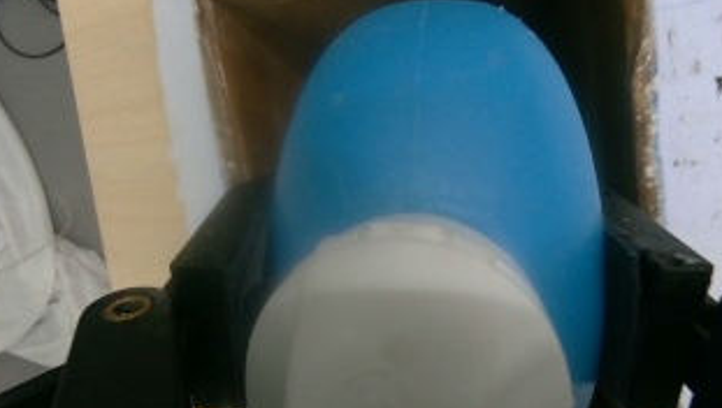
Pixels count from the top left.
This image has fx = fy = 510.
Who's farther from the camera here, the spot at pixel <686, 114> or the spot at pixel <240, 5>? Between the spot at pixel <686, 114> and the spot at pixel <240, 5>, the greater distance from the camera belongs to the spot at pixel <686, 114>.
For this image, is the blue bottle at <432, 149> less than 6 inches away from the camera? yes
